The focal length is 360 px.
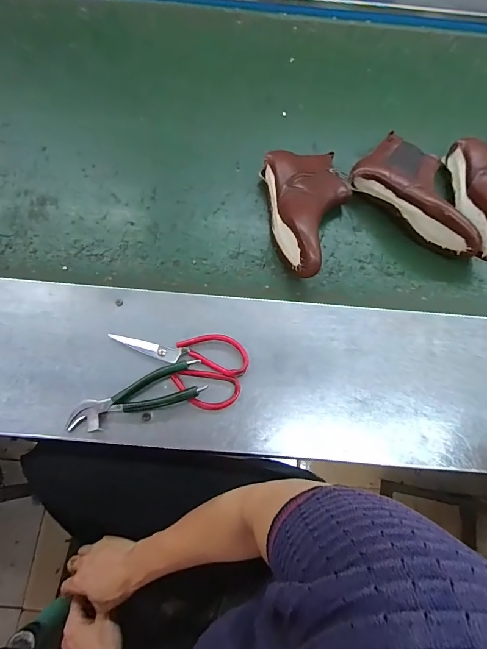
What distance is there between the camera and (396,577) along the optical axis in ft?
0.461

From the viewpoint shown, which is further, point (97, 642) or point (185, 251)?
point (185, 251)

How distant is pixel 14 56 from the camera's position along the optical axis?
787 millimetres

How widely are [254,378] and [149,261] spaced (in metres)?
0.271

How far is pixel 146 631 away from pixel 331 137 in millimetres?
924

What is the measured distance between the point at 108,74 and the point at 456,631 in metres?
0.992

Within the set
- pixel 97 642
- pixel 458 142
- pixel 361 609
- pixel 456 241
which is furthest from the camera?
pixel 458 142

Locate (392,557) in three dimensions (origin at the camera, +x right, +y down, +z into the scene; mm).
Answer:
(63, 98, 150)

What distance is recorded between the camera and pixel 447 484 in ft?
4.385

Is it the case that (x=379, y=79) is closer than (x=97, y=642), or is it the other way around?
(x=97, y=642)

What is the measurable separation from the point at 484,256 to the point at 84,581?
766mm

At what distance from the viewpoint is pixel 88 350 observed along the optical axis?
0.530 meters

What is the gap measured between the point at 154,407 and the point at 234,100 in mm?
647

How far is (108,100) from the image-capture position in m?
0.739

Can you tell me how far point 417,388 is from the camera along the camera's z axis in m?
0.524

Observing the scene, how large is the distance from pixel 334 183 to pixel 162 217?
309 mm

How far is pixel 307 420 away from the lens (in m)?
0.503

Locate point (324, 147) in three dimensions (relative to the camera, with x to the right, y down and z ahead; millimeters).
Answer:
(167, -364, 730)

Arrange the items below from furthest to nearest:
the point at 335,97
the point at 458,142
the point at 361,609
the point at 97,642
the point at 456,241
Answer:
the point at 335,97 → the point at 458,142 → the point at 456,241 → the point at 97,642 → the point at 361,609

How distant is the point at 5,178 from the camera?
0.659 meters

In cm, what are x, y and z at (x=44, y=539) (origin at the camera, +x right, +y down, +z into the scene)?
(-62.5, 67.7, 112.0)

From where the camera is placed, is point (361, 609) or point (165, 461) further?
point (165, 461)

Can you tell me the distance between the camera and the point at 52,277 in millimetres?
584
